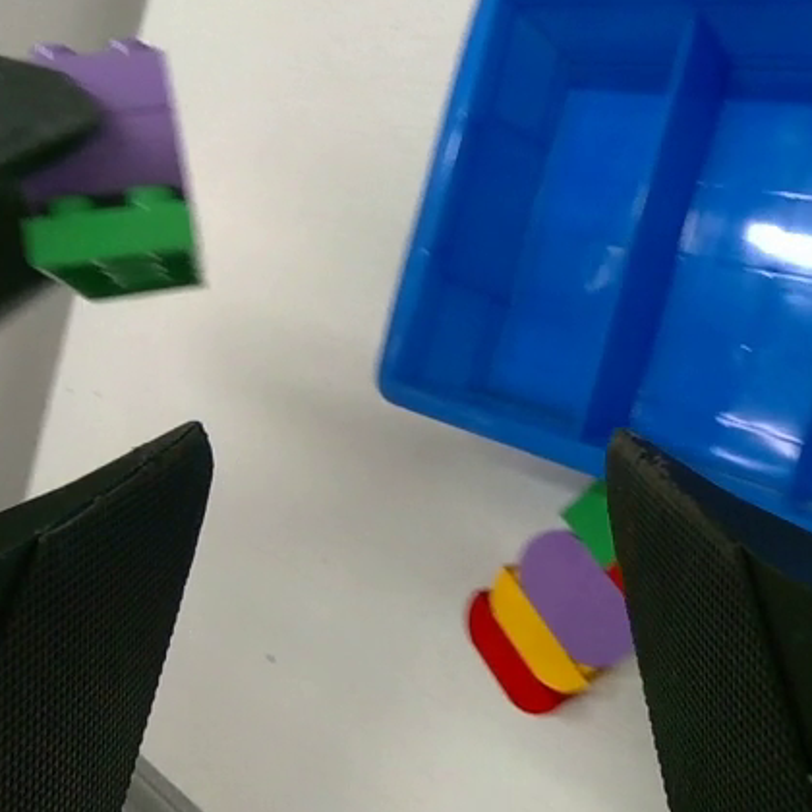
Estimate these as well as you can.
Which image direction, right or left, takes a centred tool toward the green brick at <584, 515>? Right
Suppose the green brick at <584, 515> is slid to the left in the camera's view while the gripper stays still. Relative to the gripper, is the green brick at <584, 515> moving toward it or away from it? Toward it
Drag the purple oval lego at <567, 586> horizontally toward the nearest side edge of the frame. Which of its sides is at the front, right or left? Right
